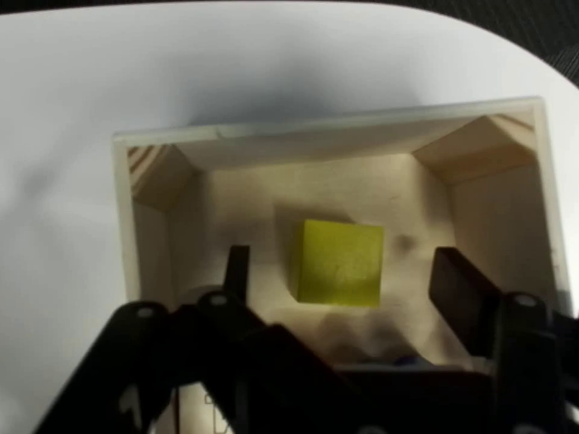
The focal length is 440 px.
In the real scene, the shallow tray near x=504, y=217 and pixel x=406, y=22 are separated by one hundred millimetres, point to point.
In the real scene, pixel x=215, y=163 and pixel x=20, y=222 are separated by eighty-eight millimetres, point to point.
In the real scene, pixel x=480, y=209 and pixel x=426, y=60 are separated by seventy-four millimetres, point to point.
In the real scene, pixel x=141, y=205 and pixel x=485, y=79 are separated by one hundred sixty-three millimetres, point to point.
